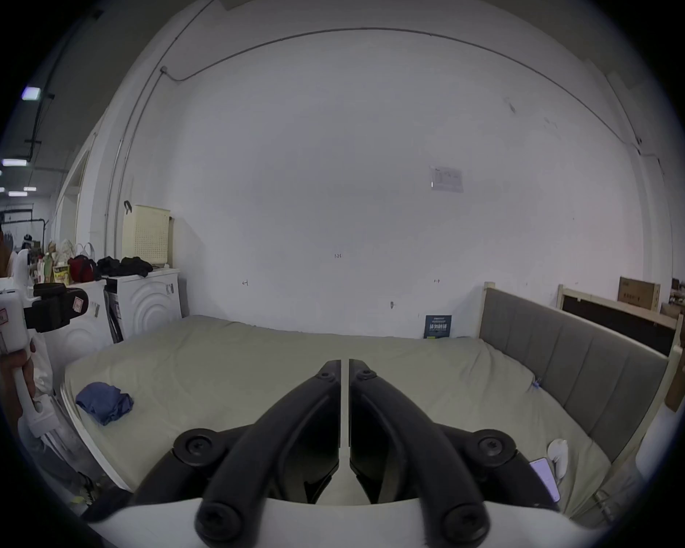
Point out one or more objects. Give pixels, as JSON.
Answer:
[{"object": "short-sleeved shirt", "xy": [104, 401]}, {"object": "grey padded headboard", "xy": [569, 357]}]

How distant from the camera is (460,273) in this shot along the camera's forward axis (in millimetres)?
1163

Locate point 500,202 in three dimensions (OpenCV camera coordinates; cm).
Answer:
(105.1, -47.6, 106.7)

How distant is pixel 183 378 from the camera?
57.8 cm

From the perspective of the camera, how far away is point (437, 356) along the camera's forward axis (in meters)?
0.881

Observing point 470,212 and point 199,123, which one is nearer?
point 470,212

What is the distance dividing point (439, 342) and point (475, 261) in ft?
1.826

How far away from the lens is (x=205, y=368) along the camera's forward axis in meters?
0.677

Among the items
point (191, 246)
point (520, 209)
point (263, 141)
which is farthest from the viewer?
point (191, 246)

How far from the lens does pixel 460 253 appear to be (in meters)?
1.153

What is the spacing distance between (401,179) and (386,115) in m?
0.510

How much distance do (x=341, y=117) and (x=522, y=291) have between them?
1.743 meters

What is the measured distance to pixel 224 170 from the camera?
1303 millimetres

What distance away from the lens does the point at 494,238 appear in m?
1.098

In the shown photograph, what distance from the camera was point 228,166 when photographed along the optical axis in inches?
50.99

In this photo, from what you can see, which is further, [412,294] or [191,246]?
[191,246]

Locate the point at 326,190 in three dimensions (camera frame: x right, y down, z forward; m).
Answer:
(-0.103, -0.520, 1.229)

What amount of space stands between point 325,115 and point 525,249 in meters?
1.683
